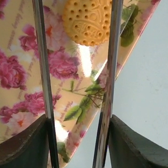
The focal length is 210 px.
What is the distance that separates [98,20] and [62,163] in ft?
0.574

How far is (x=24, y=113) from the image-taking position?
0.219 metres

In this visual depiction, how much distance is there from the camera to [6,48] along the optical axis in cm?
18.2

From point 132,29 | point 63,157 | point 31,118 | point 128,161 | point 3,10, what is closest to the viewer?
point 128,161

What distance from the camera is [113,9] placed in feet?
0.537

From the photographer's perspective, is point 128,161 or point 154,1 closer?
point 128,161

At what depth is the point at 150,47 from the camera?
0.209m

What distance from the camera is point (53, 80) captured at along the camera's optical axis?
0.206m

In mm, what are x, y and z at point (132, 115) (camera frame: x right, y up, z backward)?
(60, -39, -250)

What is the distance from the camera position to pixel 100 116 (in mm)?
233

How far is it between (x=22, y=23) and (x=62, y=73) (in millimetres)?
59

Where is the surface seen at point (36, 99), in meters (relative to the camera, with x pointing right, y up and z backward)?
(-0.050, -0.016, -0.213)

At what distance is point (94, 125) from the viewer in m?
0.247

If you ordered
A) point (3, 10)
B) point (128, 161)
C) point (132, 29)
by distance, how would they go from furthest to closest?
point (132, 29) → point (3, 10) → point (128, 161)

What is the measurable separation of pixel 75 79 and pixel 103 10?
2.85 inches

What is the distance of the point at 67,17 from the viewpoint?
6.60 inches

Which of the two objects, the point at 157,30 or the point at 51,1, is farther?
the point at 157,30

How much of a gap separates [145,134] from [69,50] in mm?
156

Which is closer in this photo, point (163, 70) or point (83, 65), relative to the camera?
point (83, 65)

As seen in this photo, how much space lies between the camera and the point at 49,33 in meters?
0.182

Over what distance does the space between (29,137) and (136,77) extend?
0.156 metres

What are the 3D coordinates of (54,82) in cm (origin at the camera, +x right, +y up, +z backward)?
(-2.9, 0.1, -20.7)

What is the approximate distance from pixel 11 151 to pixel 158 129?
0.231m
